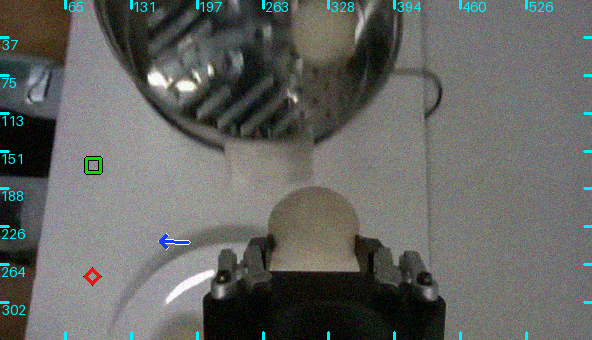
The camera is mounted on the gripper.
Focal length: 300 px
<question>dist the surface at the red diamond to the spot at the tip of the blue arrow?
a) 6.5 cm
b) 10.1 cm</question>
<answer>b) 10.1 cm</answer>
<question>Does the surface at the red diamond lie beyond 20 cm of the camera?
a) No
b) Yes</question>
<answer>b) Yes</answer>
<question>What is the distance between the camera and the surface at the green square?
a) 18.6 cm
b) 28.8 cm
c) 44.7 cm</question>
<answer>c) 44.7 cm</answer>
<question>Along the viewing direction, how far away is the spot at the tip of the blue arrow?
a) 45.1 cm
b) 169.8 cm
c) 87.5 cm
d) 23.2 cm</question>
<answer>a) 45.1 cm</answer>
